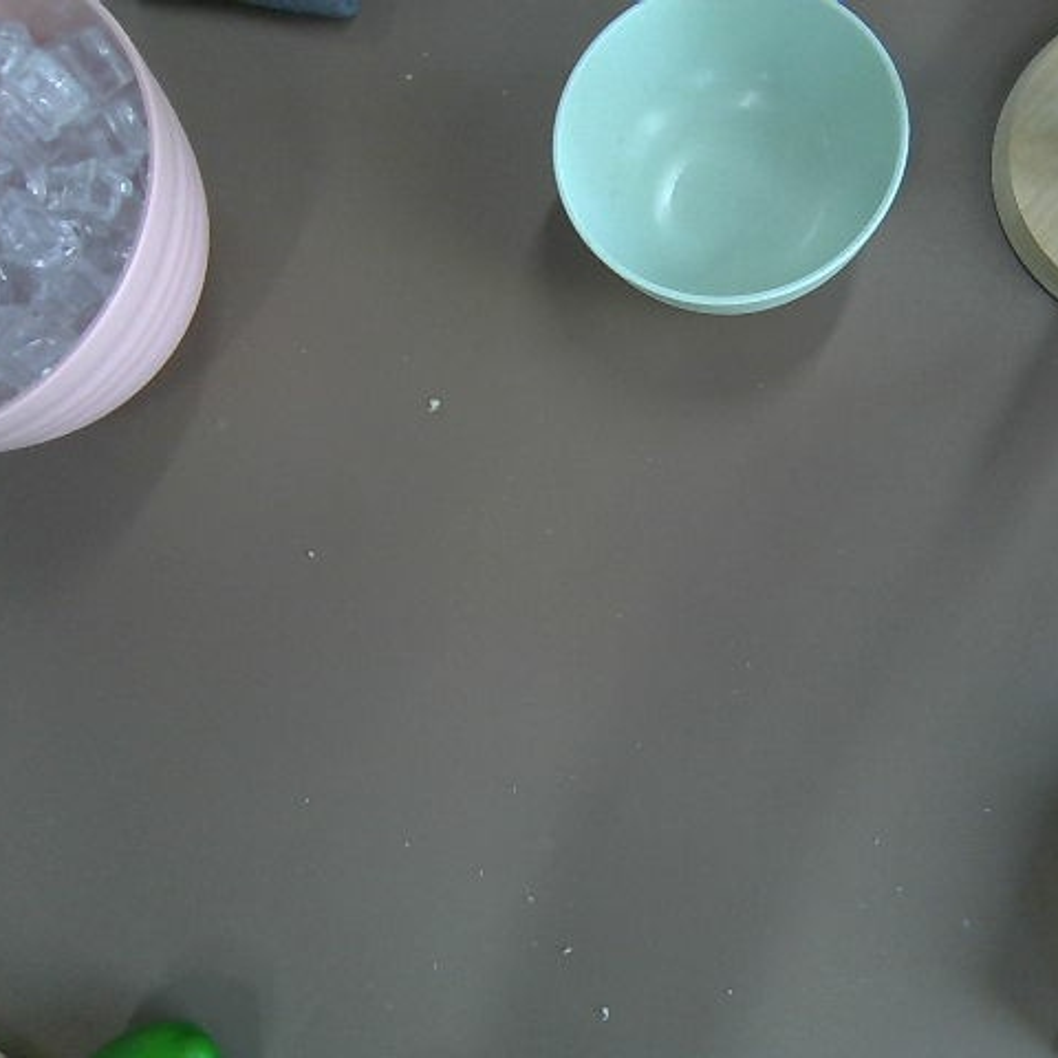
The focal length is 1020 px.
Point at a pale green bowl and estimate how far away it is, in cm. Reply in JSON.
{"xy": [730, 148], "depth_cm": 43.5}
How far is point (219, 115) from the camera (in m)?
0.476
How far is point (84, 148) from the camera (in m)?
0.404
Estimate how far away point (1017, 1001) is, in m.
0.378
